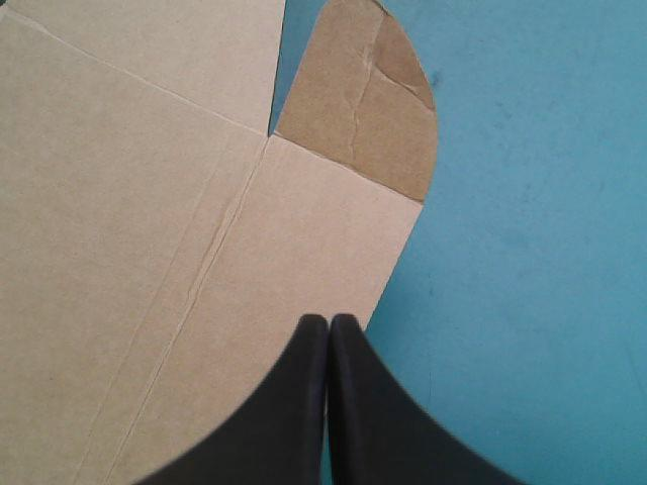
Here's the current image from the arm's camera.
Taking depth into account, what's the distance between the spot at (256, 409) and the spot at (381, 264)?
A: 0.209 m
B: 0.148 m
A: 0.209 m
which one is more distant the spot at (616, 250) or the spot at (256, 409)
A: the spot at (616, 250)
B: the spot at (256, 409)
A: the spot at (616, 250)
How far is the spot at (141, 350) from me, looking through this camera?
A: 0.518 m
B: 0.165 m
C: 0.093 m
D: 0.292 m
D: 0.292 m
What distance is the spot at (546, 463) from the camera at?
A: 0.190 m
B: 0.279 m
B: 0.279 m
